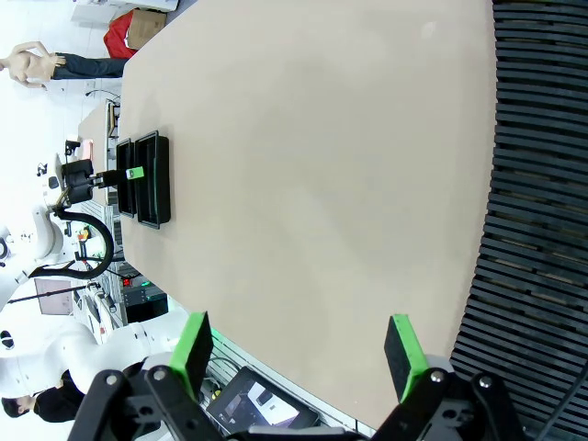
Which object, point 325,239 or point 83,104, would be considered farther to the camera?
point 83,104

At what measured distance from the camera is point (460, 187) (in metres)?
0.238

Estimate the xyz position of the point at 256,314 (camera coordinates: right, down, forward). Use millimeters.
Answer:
(-53, 120, 452)

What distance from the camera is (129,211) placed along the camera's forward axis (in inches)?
29.72

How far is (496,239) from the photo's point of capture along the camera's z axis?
0.669 feet

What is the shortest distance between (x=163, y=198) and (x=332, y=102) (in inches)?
16.44

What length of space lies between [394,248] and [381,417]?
7.64 inches

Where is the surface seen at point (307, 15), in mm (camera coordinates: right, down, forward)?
(15, -247, 321)

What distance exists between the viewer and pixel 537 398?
0.176 metres

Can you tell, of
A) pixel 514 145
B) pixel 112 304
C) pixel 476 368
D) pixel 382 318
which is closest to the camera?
pixel 514 145

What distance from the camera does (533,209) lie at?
0.180m

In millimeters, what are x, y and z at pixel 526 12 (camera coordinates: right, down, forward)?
(166, -155, 152)

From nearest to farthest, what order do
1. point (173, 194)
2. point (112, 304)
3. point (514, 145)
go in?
point (514, 145), point (173, 194), point (112, 304)

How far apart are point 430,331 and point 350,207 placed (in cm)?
14.1

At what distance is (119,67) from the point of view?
2615mm

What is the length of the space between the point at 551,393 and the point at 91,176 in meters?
0.810

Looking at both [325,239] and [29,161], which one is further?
[29,161]

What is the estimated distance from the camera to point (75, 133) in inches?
109.72

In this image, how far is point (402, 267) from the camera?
11.22 inches

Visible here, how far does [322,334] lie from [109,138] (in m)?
1.726

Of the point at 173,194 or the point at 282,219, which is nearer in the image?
the point at 282,219

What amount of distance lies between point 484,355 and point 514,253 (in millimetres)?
83

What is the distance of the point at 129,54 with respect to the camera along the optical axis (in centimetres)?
257.8
